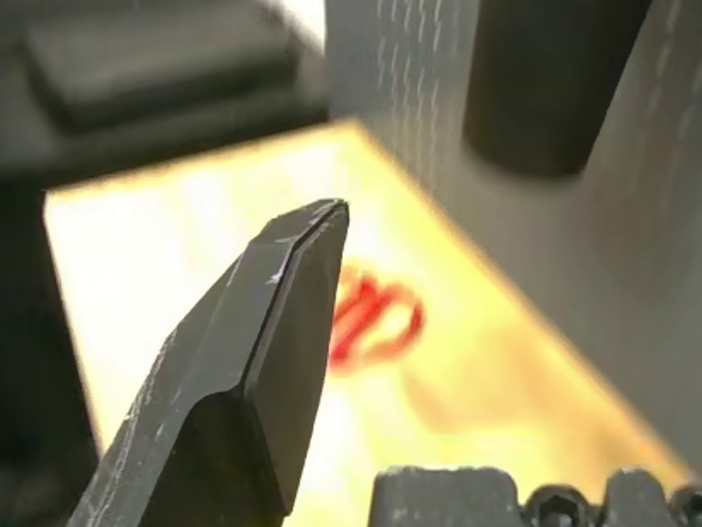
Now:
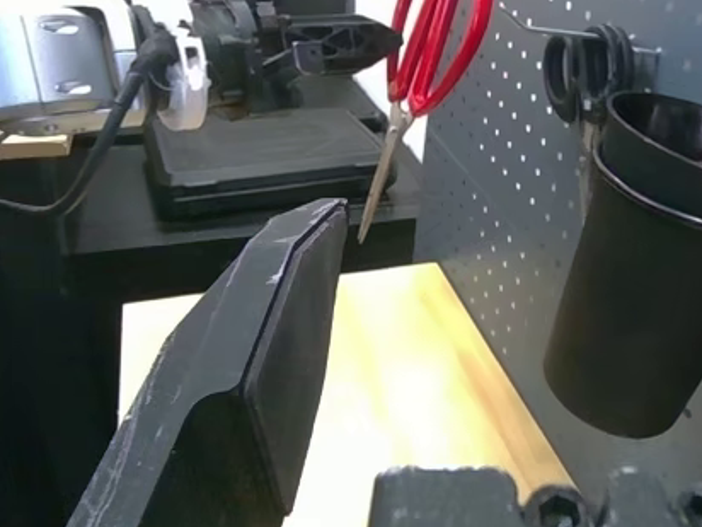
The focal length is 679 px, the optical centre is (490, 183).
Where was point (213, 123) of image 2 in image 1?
[96, 30]
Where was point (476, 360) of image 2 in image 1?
[405, 204]
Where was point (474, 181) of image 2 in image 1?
[378, 34]
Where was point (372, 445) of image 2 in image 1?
hidden
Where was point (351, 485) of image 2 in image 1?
hidden
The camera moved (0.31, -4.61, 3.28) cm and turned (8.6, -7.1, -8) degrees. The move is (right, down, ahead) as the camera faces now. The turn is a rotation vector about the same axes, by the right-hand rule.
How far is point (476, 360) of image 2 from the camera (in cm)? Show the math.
Match in image 1: (405, 204)
Lens distortion: small
Without the rotation = (405, 204) rotated by (-8.6, 7.1, 8) degrees = (480, 300)
Shift in y = 300 - 360 = -60 px
Pixels from centre = 300 - 183 = 117 px
Depth = (focal length * move down - pixels from centre * move ahead) / shift = (679 * (-4.61) - 117 * 3.28) / (-60) = (-3130.19 - 383.76) / (-60) = -3513.95 / (-60) = 58.6 cm
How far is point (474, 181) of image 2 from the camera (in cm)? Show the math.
Match in image 1: (378, 34)
Lens distortion: small
Without the rotation = (378, 34) rotated by (-8.6, 7.1, 8) degrees = (479, 131)
Shift in y = 131 - 181 = -50 px
Pixels from centre = 131 - 183 = -52 px
Depth = (focal length * move down - pixels from centre * move ahead) / shift = (679 * (-4.61) - (-52) * 3.28) / (-50) = (-3130.19 - (-170.56)) / (-50) = -2959.63 / (-50) = 59.2 cm
